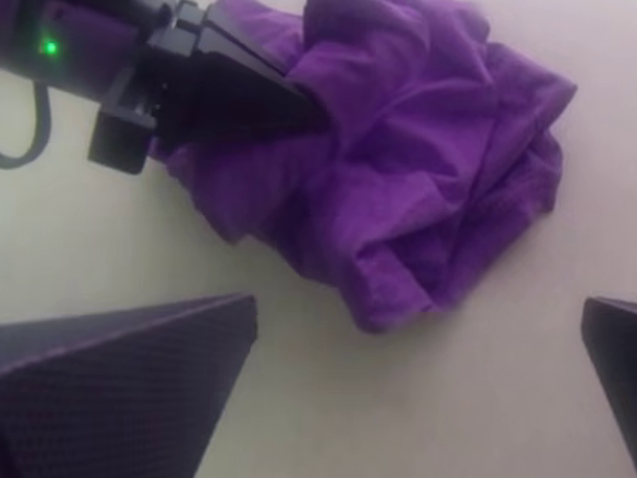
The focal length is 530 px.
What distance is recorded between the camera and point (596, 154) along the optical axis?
0.314 metres

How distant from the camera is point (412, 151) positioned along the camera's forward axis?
0.996ft

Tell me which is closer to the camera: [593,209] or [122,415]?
[122,415]

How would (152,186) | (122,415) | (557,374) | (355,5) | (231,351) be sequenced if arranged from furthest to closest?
(152,186)
(557,374)
(355,5)
(231,351)
(122,415)

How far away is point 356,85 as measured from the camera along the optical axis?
0.825ft

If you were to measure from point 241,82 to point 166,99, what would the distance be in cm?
3.5

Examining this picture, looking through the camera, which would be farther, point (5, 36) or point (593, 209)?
point (593, 209)

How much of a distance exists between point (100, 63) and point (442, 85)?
19.9cm

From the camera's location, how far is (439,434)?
29.8cm

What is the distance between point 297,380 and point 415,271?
0.108 meters

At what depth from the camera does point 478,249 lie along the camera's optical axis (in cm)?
30.3

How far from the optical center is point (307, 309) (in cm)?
34.7

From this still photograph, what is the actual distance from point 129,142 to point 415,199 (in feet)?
0.491

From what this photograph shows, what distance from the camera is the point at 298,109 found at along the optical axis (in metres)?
0.249

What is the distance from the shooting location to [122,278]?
402 mm

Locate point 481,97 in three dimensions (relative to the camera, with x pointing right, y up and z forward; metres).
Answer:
(0.098, 0.085, 0.301)

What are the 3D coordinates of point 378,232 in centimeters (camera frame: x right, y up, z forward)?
(2.9, 0.3, 25.2)

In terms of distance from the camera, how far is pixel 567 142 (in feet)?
1.060

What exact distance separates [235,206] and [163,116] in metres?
0.065

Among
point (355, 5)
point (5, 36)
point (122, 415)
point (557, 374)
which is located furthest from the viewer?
point (557, 374)

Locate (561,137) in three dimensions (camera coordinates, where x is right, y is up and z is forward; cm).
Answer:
(16.3, 6.7, 32.5)

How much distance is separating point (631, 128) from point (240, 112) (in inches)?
10.27
